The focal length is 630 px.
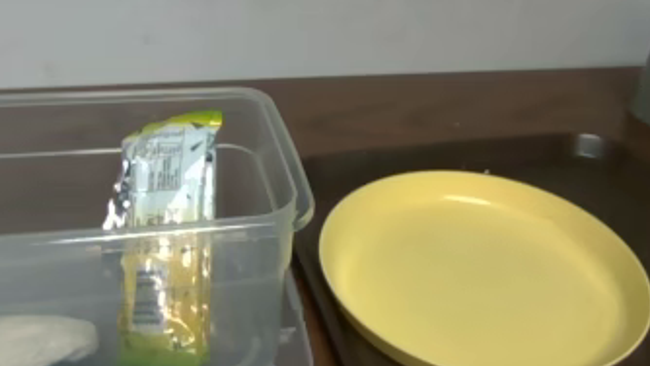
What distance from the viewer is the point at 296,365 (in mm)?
307

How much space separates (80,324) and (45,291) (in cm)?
2.2

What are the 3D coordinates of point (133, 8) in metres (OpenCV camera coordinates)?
(-0.170, -0.154, 0.556)

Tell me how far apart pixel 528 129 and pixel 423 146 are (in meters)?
0.126

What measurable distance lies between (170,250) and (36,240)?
0.048 metres

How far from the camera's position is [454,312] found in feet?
1.138

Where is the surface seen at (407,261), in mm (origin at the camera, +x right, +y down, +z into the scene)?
(49, 47, 381)

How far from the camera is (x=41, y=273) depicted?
9.24 inches

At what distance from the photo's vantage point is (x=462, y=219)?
421 millimetres

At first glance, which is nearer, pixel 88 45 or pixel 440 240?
pixel 440 240

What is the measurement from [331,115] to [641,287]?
28.9 centimetres

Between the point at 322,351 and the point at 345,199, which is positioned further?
the point at 345,199

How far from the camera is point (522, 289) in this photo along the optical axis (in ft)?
1.202

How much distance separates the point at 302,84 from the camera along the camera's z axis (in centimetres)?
61.0

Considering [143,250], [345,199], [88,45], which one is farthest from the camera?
[88,45]

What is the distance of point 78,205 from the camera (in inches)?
14.14

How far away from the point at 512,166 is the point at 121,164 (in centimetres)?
30.5

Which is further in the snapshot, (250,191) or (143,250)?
(250,191)

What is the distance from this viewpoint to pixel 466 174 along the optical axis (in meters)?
0.440

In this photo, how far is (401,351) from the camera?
12.16 inches

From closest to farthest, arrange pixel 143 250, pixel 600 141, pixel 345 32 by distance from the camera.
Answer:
pixel 143 250 → pixel 600 141 → pixel 345 32

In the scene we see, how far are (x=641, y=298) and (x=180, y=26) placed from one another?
0.431 meters

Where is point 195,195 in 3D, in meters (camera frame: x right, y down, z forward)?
(-0.063, 0.006, 0.305)
